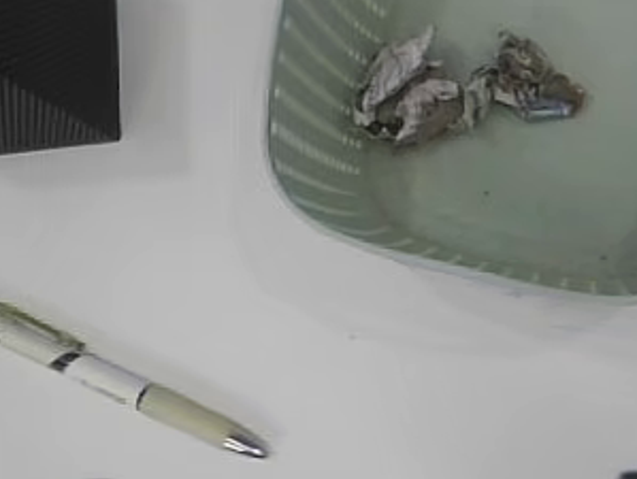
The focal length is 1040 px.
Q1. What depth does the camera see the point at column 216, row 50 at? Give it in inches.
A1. Roughly 17 in.

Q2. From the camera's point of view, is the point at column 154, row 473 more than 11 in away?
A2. Yes.

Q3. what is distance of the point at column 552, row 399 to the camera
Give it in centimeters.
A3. Roughly 38 cm.

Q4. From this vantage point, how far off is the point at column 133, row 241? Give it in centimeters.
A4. Roughly 43 cm.

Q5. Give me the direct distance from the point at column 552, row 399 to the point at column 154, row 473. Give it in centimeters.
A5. Roughly 16 cm.

